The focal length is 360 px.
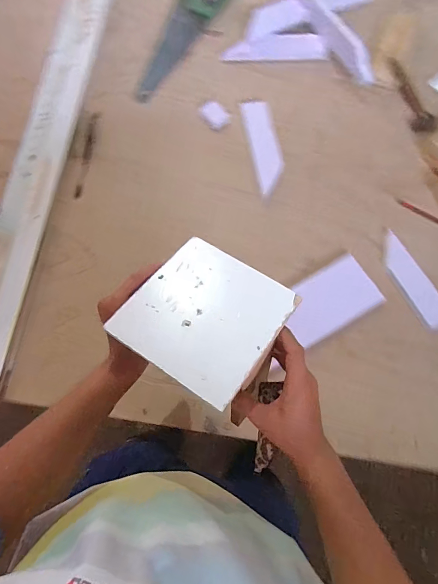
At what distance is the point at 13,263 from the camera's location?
28.72 inches

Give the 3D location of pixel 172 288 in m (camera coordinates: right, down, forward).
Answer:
(-0.054, -0.004, 0.413)

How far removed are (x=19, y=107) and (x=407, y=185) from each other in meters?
1.11

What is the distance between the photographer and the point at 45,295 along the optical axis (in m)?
0.73

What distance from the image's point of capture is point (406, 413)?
0.72 metres

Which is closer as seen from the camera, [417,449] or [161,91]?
[417,449]

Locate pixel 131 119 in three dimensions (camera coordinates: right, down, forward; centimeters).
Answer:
(-21.5, -41.5, 89.6)

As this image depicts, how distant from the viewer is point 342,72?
3.109ft

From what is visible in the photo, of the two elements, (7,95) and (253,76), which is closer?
(253,76)

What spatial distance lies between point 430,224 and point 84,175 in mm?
767

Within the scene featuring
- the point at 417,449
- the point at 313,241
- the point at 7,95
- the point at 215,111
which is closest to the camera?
the point at 417,449

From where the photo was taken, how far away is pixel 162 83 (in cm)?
94.1

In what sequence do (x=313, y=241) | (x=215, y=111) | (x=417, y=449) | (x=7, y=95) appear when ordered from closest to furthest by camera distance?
(x=417, y=449)
(x=313, y=241)
(x=215, y=111)
(x=7, y=95)

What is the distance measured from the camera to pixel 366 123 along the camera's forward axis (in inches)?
35.45

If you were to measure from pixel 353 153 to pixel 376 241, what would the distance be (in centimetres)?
21.5

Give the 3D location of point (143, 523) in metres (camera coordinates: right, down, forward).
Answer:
(-0.070, 0.214, 0.316)

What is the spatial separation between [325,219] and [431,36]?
0.60 m

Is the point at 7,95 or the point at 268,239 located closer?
the point at 268,239

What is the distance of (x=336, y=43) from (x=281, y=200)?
1.520 feet

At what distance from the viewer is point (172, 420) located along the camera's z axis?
2.246ft

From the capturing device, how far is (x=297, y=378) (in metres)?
0.39

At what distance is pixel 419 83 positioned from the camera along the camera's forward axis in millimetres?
935

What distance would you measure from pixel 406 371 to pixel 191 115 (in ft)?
2.47
